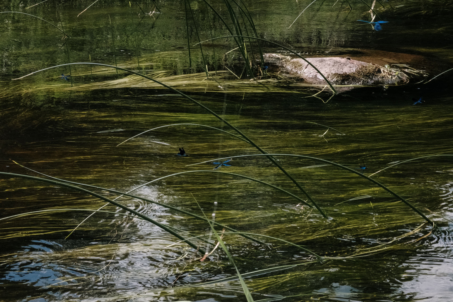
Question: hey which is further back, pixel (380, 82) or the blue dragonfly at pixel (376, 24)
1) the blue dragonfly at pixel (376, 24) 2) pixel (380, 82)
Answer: 1

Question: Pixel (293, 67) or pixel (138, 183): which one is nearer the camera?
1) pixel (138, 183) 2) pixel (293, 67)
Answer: 1

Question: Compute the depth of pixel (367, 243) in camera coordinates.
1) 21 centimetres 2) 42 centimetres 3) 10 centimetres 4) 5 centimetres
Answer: 2

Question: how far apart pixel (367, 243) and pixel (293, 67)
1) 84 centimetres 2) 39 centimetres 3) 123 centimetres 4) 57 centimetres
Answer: 2

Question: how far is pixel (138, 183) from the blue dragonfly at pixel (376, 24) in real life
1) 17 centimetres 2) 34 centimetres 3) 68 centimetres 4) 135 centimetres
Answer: 3

